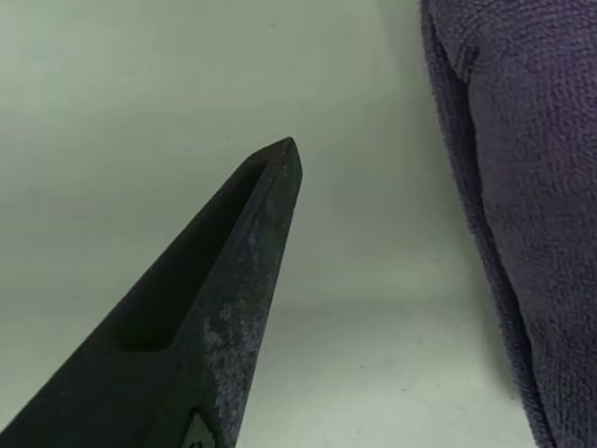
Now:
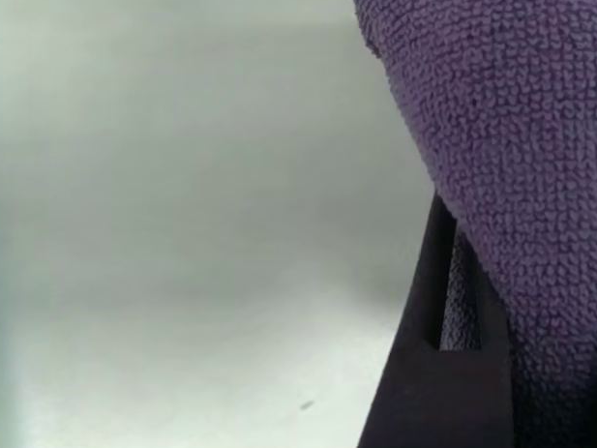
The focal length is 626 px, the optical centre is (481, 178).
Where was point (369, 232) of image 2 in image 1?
[333, 260]
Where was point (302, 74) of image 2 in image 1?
[253, 79]
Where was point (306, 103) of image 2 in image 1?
[258, 112]
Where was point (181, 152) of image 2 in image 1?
[116, 170]
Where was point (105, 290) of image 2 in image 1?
[33, 328]
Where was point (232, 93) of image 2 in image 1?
[173, 102]
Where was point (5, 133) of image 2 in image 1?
out of view
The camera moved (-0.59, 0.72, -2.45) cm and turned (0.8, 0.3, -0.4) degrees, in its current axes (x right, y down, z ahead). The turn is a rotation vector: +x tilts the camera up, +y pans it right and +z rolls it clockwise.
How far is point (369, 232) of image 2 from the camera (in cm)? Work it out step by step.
Same point in image 1: (333, 260)
Lens distortion: small
Without the rotation = (333, 260) rotated by (-0.8, -0.3, 0.4) degrees = (329, 268)
Parallax in x = 329 - 369 = -40 px
Pixels from centre = 329 - 481 = -152 px
Depth = (focal length * move right - pixels from centre * move ahead) / parallax = (626 * (-0.59) - (-152) * (-2.45)) / (-40) = (-369.34 - 372.4) / (-40) = -741.74 / (-40) = 18.5 cm
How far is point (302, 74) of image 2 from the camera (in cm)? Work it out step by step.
Same point in image 1: (253, 79)
Lens distortion: small
Without the rotation = (253, 79) rotated by (-0.8, -0.3, 0.4) degrees = (250, 86)
Parallax in x = 250 - 302 = -52 px
Pixels from centre = 250 - 481 = -231 px
Depth = (focal length * move right - pixels from centre * move ahead) / parallax = (626 * (-0.59) - (-231) * (-2.45)) / (-52) = (-369.34 - 565.95) / (-52) = -935.29 / (-52) = 18.0 cm
